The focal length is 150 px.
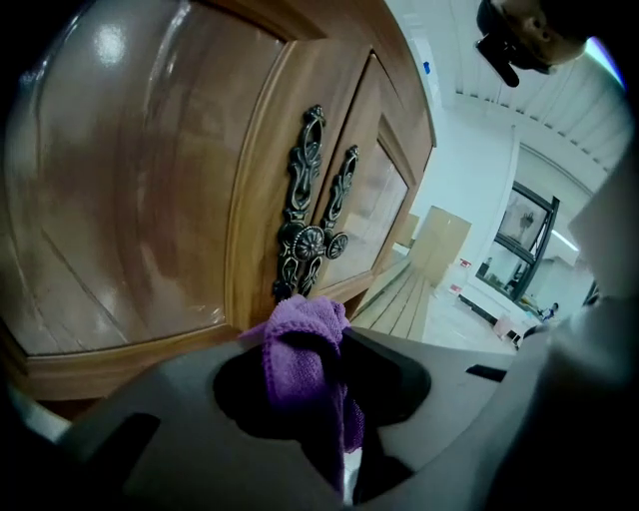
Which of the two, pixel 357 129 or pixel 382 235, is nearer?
pixel 357 129

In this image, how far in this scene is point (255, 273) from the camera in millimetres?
92

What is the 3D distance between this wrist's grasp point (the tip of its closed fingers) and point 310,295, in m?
0.046

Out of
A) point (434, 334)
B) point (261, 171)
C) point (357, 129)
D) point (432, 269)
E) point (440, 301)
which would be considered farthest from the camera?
point (432, 269)

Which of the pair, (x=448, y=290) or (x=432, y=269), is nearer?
(x=448, y=290)

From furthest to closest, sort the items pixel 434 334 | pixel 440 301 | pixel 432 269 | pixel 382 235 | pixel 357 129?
pixel 432 269
pixel 440 301
pixel 434 334
pixel 382 235
pixel 357 129

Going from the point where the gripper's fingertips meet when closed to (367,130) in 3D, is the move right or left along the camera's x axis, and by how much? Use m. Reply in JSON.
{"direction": "right", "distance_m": 0.030}

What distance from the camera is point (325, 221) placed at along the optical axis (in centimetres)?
10.9

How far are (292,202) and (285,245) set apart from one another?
2.6cm

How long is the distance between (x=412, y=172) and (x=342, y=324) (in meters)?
0.252

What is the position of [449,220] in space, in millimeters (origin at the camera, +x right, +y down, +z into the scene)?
(1797, -456, 1670)

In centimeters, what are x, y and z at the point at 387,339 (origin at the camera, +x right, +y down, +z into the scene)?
(3.6, 4.6, 6.9)

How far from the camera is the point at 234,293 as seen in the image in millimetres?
90

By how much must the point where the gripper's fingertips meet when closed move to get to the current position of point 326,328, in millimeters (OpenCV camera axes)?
(-3, -11, -31)

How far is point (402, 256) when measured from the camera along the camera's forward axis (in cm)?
182.4

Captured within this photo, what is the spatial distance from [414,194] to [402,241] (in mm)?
2061

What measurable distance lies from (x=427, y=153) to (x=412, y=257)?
210.2 cm

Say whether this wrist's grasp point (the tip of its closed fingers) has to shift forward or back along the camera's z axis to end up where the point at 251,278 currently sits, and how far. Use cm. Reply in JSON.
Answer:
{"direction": "back", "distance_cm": 1.8}

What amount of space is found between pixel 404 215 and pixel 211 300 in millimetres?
330

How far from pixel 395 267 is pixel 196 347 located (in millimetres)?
1408

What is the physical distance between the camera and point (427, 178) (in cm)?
179.0

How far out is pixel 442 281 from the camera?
4.683 ft

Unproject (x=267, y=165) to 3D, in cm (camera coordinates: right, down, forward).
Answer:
(-2.5, -4.3, 6.5)

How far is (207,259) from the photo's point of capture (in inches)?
2.78

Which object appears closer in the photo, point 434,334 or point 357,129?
point 357,129

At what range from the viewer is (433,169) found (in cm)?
171.7

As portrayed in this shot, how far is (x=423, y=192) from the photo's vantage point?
6.079ft
